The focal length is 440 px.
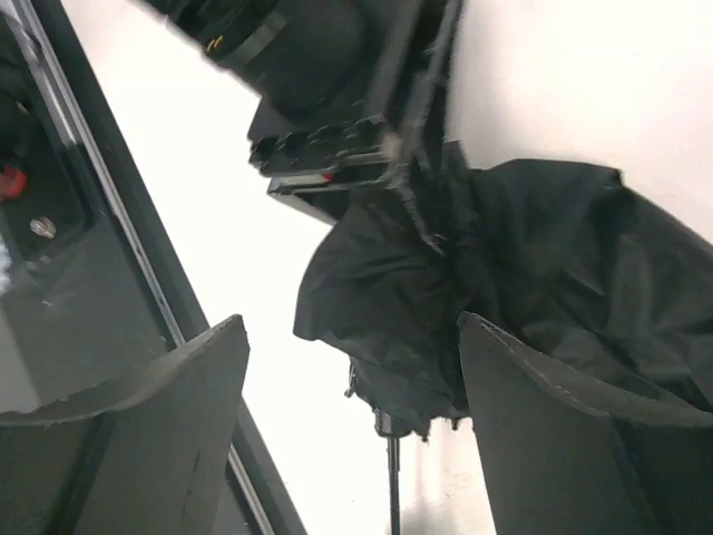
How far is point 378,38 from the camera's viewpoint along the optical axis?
0.548 ft

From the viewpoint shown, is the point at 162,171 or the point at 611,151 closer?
the point at 611,151

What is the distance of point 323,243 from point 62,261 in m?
0.24

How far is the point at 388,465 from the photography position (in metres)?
0.28

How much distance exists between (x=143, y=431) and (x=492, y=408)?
3.32 inches

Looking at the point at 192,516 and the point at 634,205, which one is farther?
the point at 634,205

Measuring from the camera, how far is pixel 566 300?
0.729 feet

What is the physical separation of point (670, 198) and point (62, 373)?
0.42 meters

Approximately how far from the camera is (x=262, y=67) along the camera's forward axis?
0.526ft

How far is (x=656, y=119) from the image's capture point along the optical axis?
232 millimetres

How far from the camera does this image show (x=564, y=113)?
0.24 metres

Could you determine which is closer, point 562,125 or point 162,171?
point 562,125

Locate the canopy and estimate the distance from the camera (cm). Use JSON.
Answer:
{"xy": [523, 279], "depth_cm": 22.8}

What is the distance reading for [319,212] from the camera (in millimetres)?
234

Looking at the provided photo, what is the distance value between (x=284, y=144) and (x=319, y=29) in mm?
47

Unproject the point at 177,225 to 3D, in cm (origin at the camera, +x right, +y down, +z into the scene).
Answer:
(-12.7, -3.1, 31.1)

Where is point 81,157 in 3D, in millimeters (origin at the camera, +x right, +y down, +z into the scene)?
(-205, -84, 326)

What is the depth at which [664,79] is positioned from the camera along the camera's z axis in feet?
0.75
